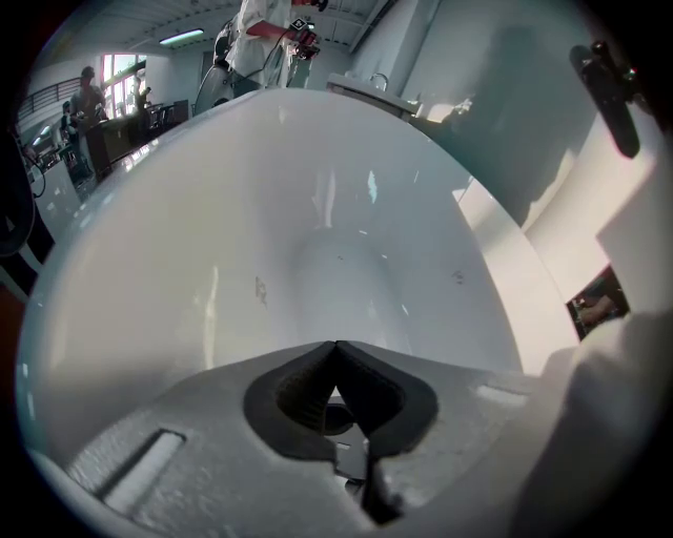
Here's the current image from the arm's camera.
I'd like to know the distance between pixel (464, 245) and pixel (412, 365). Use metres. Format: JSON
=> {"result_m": 0.480}
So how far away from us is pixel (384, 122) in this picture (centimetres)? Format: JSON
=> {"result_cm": 47.7}
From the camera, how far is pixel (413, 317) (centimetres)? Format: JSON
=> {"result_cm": 48.8}
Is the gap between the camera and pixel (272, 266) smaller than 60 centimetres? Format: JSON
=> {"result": true}
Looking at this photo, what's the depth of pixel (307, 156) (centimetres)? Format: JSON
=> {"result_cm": 47.7}
